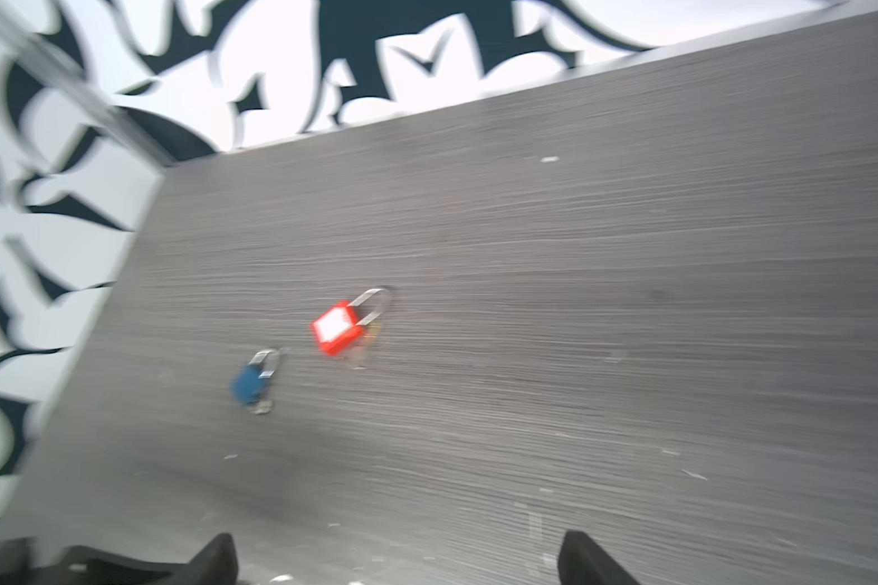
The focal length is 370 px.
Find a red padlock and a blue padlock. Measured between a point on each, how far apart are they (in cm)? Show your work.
Red padlock: pixel (338, 327), depth: about 39.4 cm
Blue padlock: pixel (252, 381), depth: about 42.2 cm
Gap across the image: about 11.4 cm
Depth gap = 42.2 - 39.4 = 2.8 cm
Total distance = sqrt(gap across the image^2 + depth gap^2) = sqrt(11.4^2 + 2.8^2) = 11.7 cm
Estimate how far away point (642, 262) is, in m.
0.32
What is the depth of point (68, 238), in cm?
66.1
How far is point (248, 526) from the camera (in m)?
0.37
